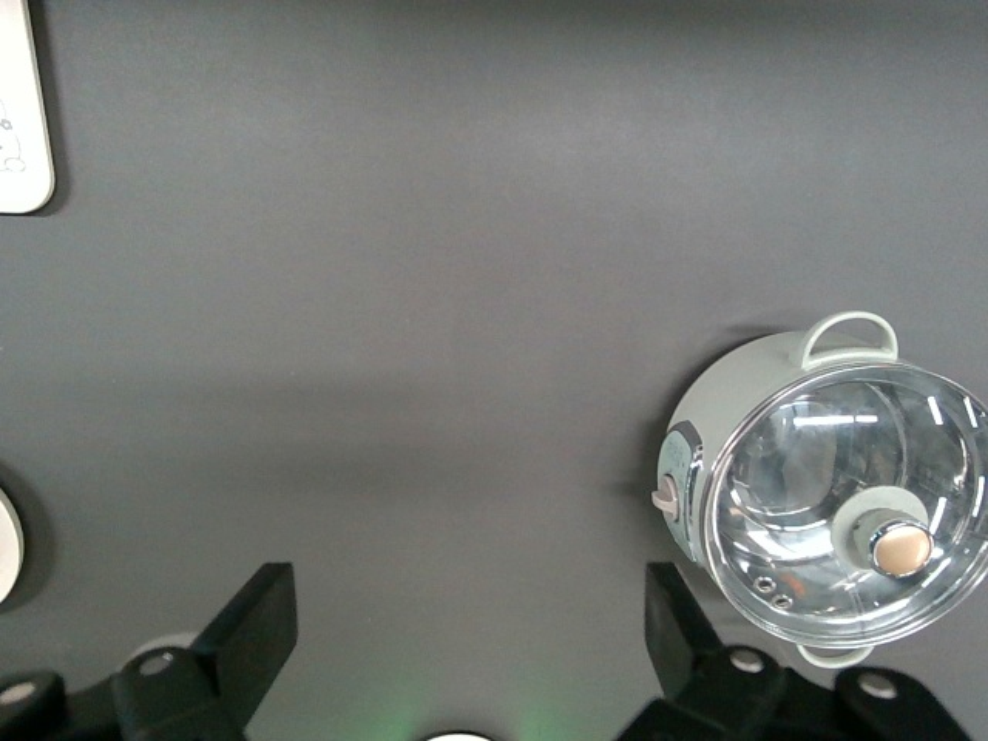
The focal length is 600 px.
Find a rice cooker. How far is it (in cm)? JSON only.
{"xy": [822, 487], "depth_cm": 55.5}
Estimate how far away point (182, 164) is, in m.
0.530
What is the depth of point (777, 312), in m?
0.557
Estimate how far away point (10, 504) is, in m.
0.596
